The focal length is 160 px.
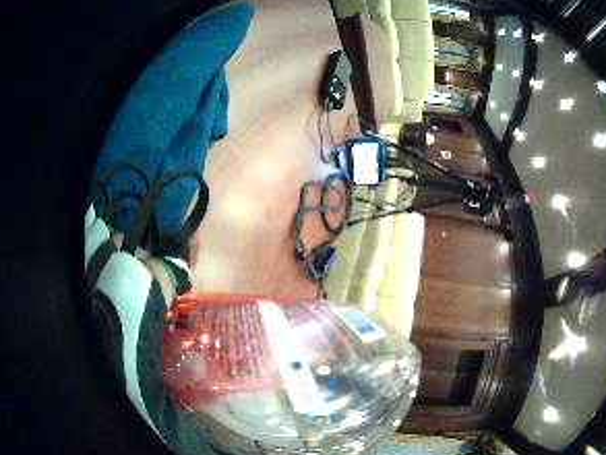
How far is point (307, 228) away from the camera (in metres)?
0.28

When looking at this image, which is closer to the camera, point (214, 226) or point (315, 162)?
point (214, 226)

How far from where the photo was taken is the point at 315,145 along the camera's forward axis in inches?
9.66

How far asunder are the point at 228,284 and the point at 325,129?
0.29 meters

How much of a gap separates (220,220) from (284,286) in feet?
0.51

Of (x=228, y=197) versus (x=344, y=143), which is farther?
(x=344, y=143)

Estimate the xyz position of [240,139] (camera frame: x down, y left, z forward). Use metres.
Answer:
(-0.098, 0.074, 0.161)

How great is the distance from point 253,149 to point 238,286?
0.561ft

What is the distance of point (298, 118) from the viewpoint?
20.5 centimetres

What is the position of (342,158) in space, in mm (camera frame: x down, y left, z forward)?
(-149, -79, 311)

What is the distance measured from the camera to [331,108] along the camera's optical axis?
250 millimetres

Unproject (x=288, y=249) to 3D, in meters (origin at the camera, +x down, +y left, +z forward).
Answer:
(0.035, 0.024, 0.254)

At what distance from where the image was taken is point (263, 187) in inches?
7.73

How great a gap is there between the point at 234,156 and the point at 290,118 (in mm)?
98

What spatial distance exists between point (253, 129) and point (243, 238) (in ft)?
0.43

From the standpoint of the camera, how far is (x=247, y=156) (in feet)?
0.56

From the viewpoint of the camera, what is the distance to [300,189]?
24.7 centimetres

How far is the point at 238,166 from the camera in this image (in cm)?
16.8

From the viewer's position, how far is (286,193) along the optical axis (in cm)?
22.6

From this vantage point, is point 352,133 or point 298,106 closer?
point 298,106

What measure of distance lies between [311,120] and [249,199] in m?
0.16
